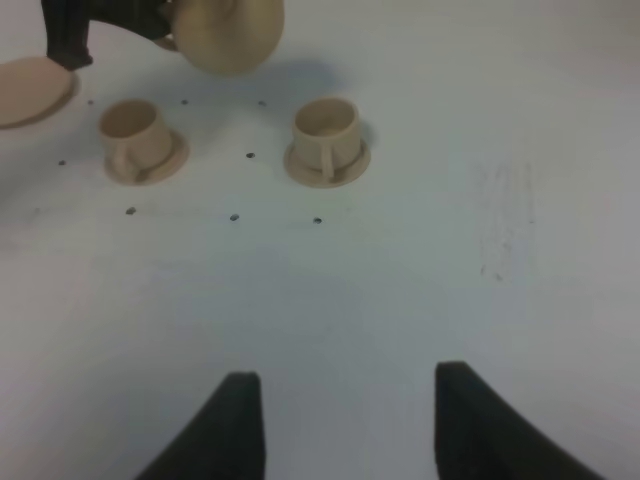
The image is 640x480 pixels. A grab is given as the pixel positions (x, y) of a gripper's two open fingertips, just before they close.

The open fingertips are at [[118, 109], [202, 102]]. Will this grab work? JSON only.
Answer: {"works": false, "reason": "misses"}

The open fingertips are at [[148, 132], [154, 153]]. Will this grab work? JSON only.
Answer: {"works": false, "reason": "too_narrow"}

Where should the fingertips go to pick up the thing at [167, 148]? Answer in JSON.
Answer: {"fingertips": [[96, 161], [181, 131]]}

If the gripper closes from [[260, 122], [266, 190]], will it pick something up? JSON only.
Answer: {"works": false, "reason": "misses"}

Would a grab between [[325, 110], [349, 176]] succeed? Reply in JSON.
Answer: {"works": true}

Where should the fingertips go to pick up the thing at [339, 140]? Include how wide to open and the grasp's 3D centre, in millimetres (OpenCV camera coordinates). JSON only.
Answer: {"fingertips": [[282, 149], [373, 138]], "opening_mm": 77, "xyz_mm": [8, -85, 507]}

